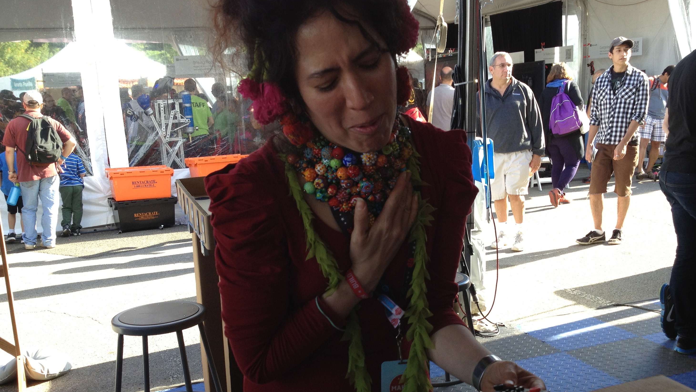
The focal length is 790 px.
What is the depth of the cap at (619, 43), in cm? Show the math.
Opposite edges: (608, 47), (633, 42)
Physical size ≈ 21.3 cm
Size in pixels = √((633 − 608)² + (47 − 42)²) = 25 px
Distance = focal length × physical size ÷ size in pixels = 790 × 21.3 ÷ 25 = 673.1 cm
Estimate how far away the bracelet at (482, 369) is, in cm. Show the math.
Opposite edges: (496, 355), (473, 387)
Physical size ≈ 5.2 cm
Size in pixels = √((496 − 473)² + (387 − 355)²) = 39 px
Distance = focal length × physical size ÷ size in pixels = 790 × 5.2 ÷ 39 = 105.3 cm
